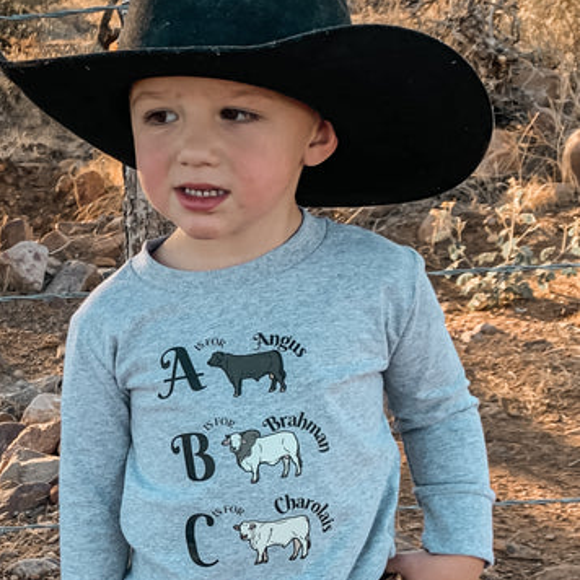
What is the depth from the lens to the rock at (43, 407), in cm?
434.4
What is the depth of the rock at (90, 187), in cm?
722.1
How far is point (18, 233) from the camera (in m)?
6.418
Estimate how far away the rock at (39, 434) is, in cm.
406.6
